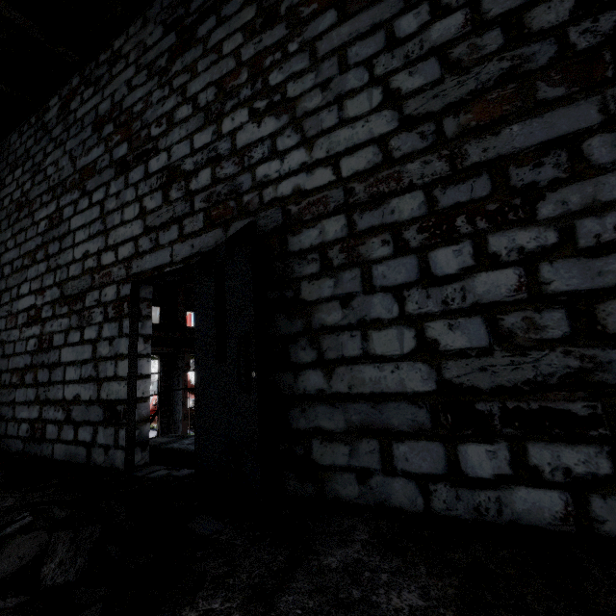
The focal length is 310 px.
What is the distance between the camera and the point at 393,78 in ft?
8.15

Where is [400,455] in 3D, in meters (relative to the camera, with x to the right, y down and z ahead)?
(0.63, 1.01, 2.10)

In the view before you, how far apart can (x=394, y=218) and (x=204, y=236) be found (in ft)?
6.60

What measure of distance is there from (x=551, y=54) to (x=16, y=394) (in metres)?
7.46

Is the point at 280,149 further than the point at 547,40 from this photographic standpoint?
Yes

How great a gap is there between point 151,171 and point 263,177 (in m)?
1.85

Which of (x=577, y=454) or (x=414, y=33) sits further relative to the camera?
(x=414, y=33)

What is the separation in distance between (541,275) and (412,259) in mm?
766

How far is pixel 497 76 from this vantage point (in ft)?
6.94

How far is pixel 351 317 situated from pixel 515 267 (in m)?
1.11

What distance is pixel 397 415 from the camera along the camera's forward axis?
2.14 metres

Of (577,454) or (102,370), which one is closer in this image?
(577,454)

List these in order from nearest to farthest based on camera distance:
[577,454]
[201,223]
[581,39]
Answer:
[577,454]
[581,39]
[201,223]

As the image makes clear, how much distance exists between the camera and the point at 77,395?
407 centimetres

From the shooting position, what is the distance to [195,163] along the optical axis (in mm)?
3523

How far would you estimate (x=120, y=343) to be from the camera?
12.3 feet

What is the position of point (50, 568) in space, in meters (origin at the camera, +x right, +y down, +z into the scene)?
(-1.30, 1.31, 1.55)

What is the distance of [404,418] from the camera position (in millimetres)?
2115

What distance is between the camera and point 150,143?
401cm

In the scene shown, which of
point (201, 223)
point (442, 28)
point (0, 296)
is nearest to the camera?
point (442, 28)

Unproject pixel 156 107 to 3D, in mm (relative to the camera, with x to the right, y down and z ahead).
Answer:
(-1994, -2639, 4051)

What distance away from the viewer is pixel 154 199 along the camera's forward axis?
12.5ft

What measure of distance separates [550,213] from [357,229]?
4.03ft
